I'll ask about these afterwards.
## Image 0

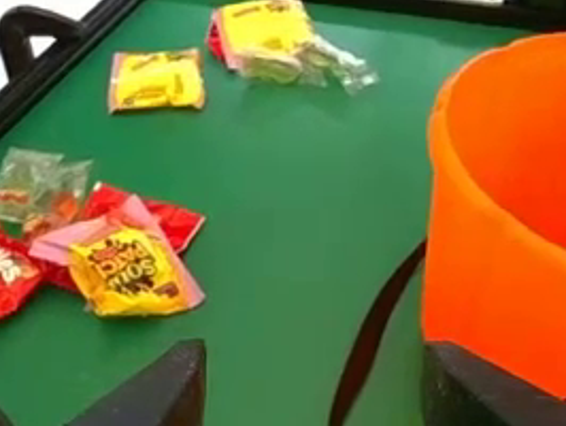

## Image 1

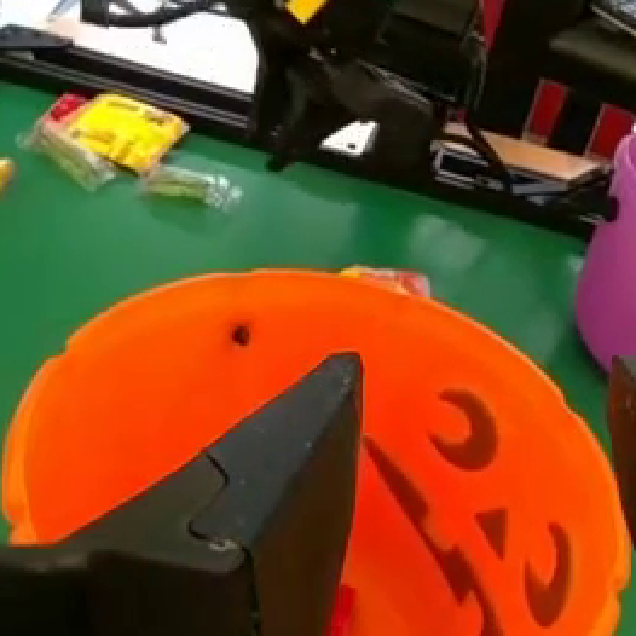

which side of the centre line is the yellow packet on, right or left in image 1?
left
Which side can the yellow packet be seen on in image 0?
left
